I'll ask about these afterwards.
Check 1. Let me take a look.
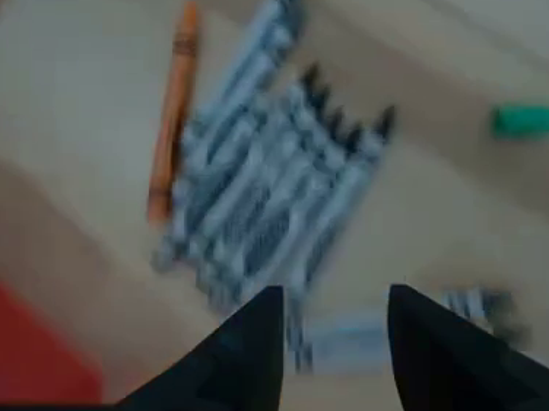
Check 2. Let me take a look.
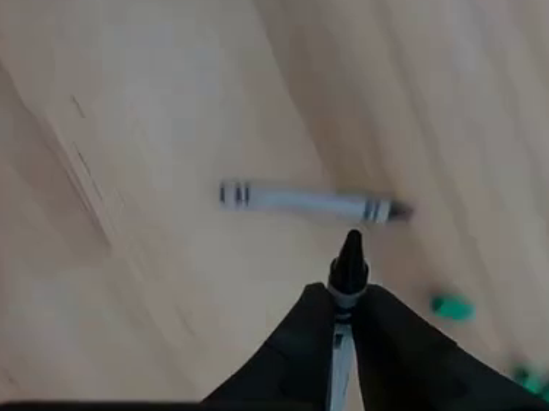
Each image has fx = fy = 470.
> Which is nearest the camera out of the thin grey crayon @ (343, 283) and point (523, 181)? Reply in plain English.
The thin grey crayon @ (343, 283), I think.
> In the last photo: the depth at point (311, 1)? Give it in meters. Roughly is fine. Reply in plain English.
The camera is 0.20 m from point (311, 1).
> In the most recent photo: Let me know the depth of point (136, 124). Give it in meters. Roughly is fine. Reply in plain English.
0.22 m from the camera.
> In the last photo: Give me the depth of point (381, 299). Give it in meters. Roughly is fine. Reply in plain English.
About 0.09 m from the camera.
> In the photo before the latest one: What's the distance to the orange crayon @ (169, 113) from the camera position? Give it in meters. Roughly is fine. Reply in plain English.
Depth: 0.20 m.
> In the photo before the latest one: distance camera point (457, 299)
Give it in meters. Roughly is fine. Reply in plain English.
Looks like 0.16 m.
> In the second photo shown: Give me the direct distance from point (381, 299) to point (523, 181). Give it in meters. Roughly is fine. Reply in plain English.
Estimated: 0.16 m.
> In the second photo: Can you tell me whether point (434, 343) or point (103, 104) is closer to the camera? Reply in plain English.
Point (434, 343).
